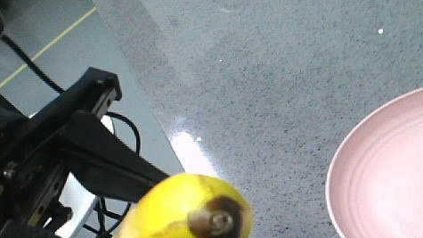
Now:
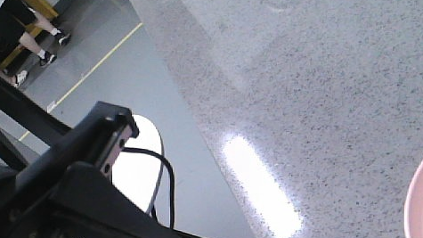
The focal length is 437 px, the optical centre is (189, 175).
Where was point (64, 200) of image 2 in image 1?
[67, 138]
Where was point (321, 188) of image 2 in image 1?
[261, 165]
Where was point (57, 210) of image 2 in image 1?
[59, 147]
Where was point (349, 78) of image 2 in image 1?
[288, 74]
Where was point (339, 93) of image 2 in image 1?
[280, 86]
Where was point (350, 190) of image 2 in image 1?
[284, 167]
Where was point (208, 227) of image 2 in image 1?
hidden
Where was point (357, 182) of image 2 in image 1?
[291, 160]
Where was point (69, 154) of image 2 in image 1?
[67, 105]
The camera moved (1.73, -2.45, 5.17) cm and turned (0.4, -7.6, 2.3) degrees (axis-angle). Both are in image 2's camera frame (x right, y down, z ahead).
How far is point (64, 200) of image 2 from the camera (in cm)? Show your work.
Match in image 1: (67, 138)
Lens distortion: small
With the camera's turn undone = (67, 138) rotated by (-0.4, 7.6, -2.3) degrees = (126, 146)
Shift in x = 126 − 64 = 62 px
Pixels from centre = 126 − 189 = -63 px
Depth = (focal length × move right − pixels from centre × move ahead) / shift = (437 × 1.73 − (-63) × 5.17) / 62 = (756.01 − (-325.71)) / 62 = 1081.72 / 62 = 17.4 cm
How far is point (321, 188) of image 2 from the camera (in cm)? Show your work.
Match in image 1: (261, 165)
Lens distortion: small
With the camera's turn undone = (261, 165) rotated by (-0.4, 7.6, -2.3) degrees = (322, 164)
Shift in y = 164 − 188 = -24 px
Pixels from centre = 164 − 175 = -11 px
Depth = (focal length × move down − pixels from centre × move ahead) / shift = (437 × (-2.45) − (-11) × 5.17) / (-24) = (-1070.65 − (-56.87)) / (-24) = -1013.78 / (-24) = 42.2 cm
